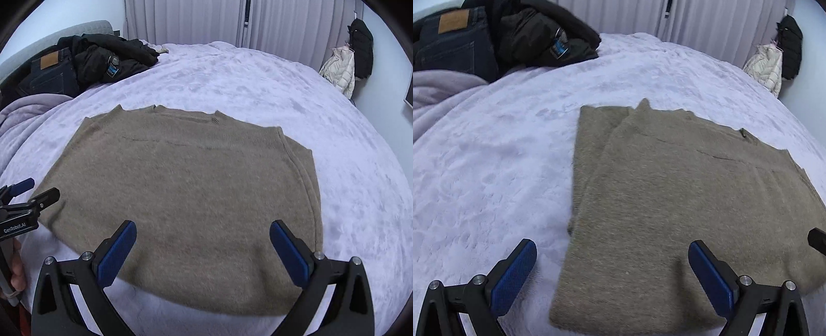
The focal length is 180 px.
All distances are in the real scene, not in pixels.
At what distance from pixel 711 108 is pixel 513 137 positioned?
0.375 meters

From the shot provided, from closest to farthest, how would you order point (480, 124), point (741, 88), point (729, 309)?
point (729, 309) < point (480, 124) < point (741, 88)

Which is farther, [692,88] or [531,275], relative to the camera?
[692,88]

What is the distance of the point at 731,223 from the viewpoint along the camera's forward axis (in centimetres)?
14.2

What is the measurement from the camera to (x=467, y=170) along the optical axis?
0.514 ft

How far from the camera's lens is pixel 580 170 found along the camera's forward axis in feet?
0.557

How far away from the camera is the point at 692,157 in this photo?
20.4cm

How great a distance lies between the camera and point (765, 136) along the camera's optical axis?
32.3 cm

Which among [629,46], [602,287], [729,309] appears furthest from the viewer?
[629,46]

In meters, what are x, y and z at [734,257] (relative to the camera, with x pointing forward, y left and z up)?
(0.122, -0.101, -0.073)

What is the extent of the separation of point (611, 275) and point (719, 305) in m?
0.074

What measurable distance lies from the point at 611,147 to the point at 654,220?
3.45 inches

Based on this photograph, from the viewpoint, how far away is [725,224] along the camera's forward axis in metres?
0.141

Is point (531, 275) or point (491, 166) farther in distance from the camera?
point (491, 166)

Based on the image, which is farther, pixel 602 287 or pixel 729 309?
pixel 602 287

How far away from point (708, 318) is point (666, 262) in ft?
0.193

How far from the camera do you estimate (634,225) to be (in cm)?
13.4

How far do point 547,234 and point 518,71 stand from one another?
469mm

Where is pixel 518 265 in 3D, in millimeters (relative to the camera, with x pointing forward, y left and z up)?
(77, 53, -50)

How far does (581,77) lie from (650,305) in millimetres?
431

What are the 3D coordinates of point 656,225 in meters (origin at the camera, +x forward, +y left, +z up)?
(0.136, -0.029, -0.044)

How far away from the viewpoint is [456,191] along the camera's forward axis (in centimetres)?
13.4

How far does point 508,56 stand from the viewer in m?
0.356
